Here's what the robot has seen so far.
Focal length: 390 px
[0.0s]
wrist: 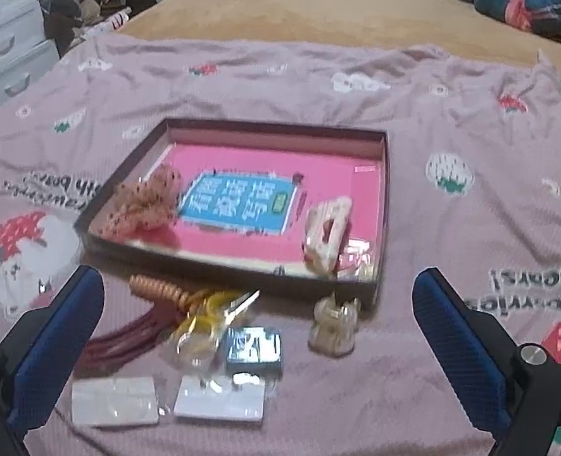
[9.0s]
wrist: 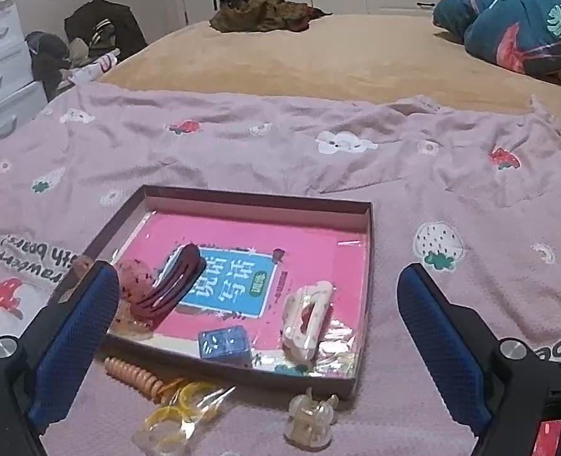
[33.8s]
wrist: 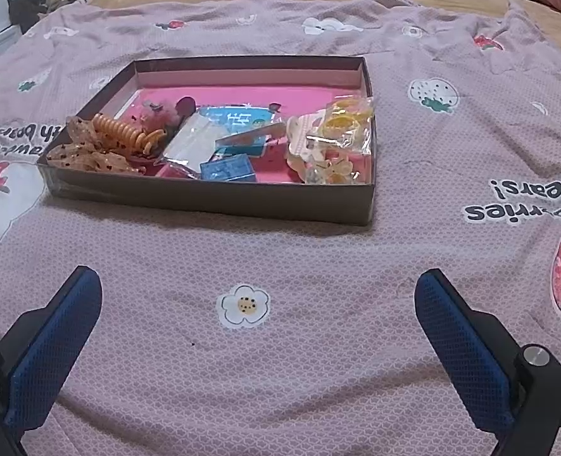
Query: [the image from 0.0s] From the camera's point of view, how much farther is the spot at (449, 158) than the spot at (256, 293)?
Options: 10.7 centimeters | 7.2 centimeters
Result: 10.7 centimeters
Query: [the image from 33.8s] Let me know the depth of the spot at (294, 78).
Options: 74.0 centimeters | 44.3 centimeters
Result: 44.3 centimeters
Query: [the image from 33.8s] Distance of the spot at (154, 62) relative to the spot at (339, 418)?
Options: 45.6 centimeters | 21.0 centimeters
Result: 45.6 centimeters
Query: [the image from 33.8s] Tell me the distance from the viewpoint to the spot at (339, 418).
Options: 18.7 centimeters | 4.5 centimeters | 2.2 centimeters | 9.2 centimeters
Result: 18.7 centimeters
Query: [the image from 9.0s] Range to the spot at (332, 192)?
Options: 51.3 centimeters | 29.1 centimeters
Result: 51.3 centimeters
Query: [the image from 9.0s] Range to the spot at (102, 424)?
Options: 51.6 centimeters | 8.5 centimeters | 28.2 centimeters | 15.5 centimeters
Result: 28.2 centimeters
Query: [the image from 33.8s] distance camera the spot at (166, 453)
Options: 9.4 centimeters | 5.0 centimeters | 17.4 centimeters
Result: 17.4 centimeters
